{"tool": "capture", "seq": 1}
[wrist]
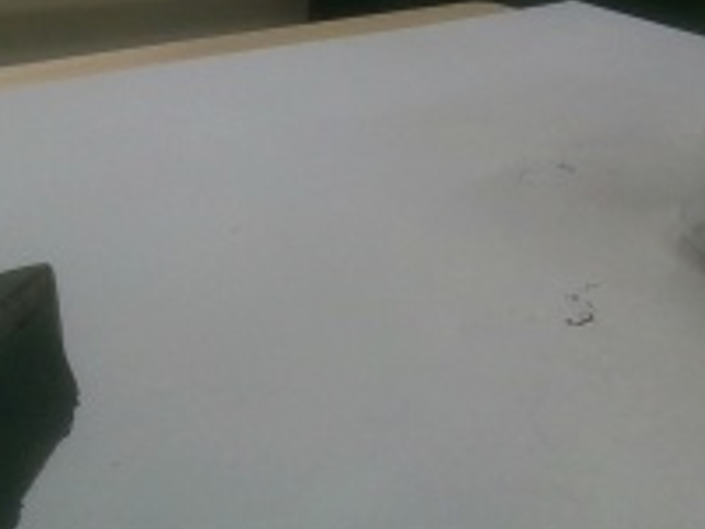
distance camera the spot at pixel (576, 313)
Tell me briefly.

26.4cm from the camera.

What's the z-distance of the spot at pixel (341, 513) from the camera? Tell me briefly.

18.4cm from the camera.

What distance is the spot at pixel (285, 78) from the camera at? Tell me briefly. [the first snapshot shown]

Around 44.8cm.

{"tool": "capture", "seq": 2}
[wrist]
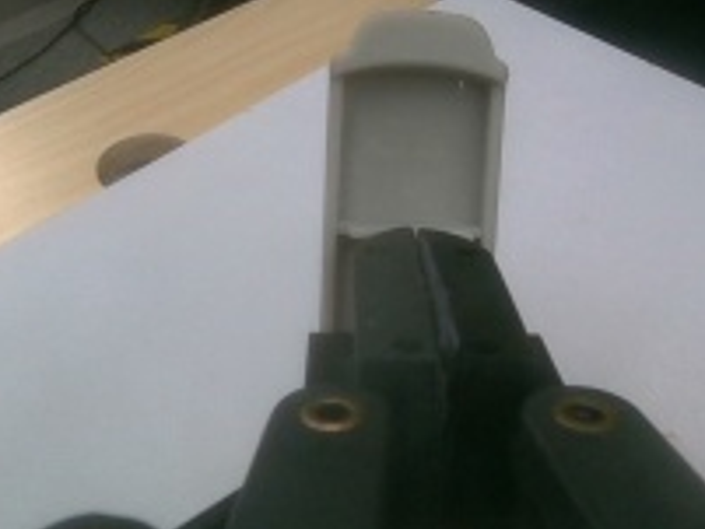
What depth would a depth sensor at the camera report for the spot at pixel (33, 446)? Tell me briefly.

Close to 24.9cm.

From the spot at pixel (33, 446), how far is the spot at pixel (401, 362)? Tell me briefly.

About 20.6cm apart.

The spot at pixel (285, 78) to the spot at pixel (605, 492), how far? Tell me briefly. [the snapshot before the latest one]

32.0cm

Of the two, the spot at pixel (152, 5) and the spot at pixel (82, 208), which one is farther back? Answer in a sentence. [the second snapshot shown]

That's the spot at pixel (152, 5).

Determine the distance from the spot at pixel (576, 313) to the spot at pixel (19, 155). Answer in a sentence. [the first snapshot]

I'd say 24.6cm.

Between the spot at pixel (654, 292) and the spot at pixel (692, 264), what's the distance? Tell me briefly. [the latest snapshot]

Looks like 2.9cm.

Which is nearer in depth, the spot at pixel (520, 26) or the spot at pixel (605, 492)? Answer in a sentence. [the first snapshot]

The spot at pixel (605, 492) sits closer.

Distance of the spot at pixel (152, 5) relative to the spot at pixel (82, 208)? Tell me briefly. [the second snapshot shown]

roughly 159.1cm

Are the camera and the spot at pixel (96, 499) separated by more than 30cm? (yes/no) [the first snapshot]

No.

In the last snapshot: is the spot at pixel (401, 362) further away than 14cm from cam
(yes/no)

No.

